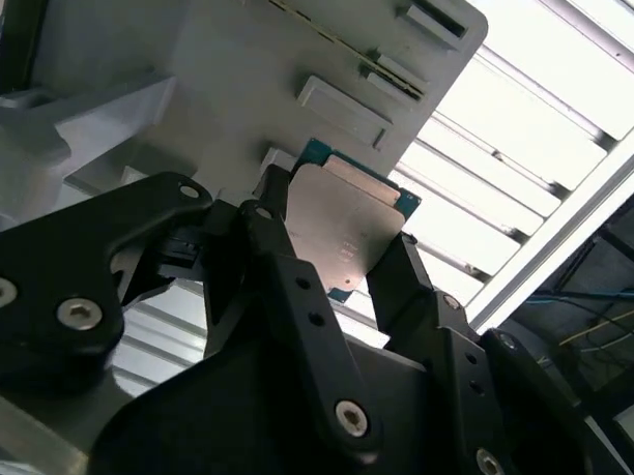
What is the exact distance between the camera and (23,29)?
21.7cm

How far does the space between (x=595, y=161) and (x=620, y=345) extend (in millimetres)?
1489

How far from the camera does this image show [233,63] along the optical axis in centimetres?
23.3

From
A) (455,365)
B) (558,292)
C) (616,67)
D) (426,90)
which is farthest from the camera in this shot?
(558,292)

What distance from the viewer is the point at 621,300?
4.285 ft

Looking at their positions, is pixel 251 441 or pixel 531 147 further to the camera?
pixel 531 147

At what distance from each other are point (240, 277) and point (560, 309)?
148.0 cm

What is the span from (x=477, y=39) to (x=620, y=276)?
1362 millimetres

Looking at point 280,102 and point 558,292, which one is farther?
point 558,292

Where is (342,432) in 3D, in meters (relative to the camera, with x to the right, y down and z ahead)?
(0.004, 0.028, 0.058)

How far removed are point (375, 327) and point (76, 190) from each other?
24.5 centimetres

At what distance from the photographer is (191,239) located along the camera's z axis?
0.331 feet

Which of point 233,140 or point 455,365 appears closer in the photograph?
point 455,365

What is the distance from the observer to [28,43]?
22.2 centimetres

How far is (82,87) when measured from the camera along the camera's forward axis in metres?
0.238

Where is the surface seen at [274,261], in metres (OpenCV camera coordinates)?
(-0.009, 0.005, 0.088)

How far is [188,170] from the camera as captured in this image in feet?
0.860

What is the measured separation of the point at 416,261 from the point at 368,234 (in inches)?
0.76

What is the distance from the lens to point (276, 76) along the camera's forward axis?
23.6cm

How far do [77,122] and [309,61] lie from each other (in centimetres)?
13.4

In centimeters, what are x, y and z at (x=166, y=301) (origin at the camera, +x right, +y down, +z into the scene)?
(-11.9, 5.1, 32.1)

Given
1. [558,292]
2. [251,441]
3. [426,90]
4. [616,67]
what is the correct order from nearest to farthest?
[251,441] → [426,90] → [616,67] → [558,292]

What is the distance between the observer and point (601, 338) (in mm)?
1393
